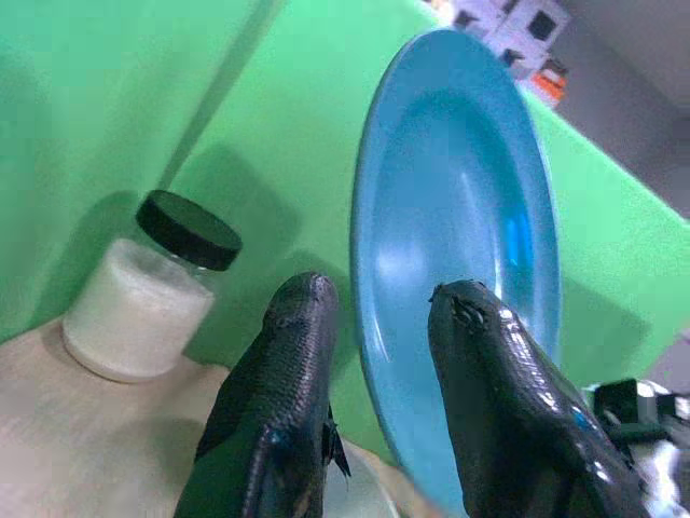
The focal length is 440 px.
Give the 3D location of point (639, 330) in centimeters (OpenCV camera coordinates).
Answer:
(37.9, 9.2, 56.7)

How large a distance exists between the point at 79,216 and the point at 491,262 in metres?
0.318

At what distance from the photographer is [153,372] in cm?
40.7

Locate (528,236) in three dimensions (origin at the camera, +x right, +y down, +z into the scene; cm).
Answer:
(11.6, -1.5, 28.1)

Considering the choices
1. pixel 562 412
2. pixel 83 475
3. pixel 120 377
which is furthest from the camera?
pixel 120 377

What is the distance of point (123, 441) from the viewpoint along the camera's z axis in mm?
340

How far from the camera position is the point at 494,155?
0.260 meters

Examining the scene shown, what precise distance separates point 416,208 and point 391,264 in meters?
0.039

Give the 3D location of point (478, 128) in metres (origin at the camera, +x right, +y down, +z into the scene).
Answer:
(0.071, -0.071, 0.238)

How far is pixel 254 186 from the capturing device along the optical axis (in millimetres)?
465

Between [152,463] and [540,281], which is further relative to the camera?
[152,463]

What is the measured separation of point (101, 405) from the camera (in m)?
0.357

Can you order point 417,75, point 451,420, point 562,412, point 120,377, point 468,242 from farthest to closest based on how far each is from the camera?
point 120,377
point 468,242
point 417,75
point 451,420
point 562,412

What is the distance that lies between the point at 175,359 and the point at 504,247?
1.049ft

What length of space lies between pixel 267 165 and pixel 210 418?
1.377 ft

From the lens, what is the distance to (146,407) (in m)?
0.388

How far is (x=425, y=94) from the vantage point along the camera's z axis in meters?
0.197

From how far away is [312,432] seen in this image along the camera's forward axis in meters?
0.062

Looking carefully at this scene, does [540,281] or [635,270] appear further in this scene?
[635,270]

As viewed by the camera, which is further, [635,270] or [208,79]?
[635,270]

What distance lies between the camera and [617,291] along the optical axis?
54.8cm

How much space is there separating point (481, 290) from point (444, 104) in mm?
149

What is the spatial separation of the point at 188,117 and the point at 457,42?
31.7 centimetres
